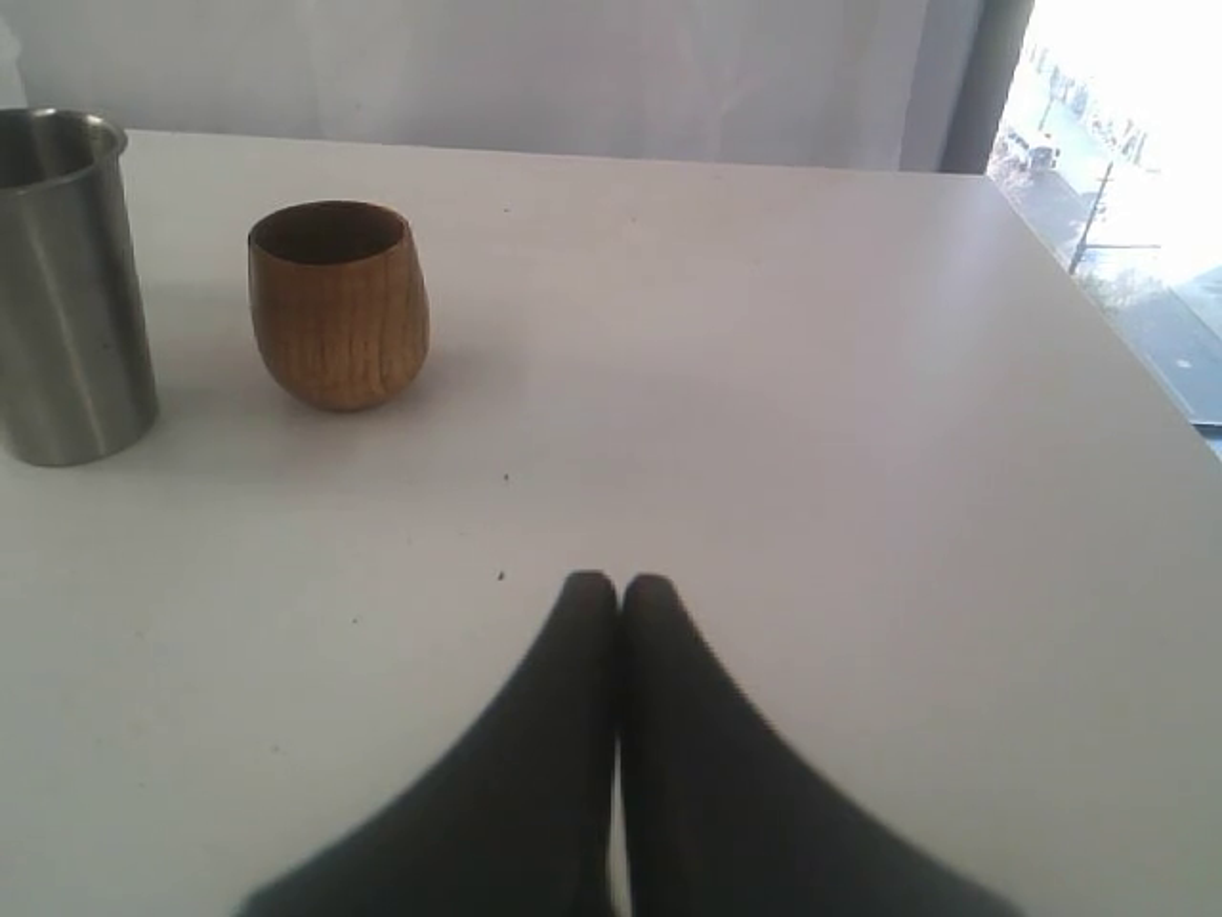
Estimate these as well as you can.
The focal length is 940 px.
In relation to the steel tumbler, is the wooden cup right or left in the image? right
Estimate the width of the wooden cup: is it below 7 in? Answer yes or no. yes
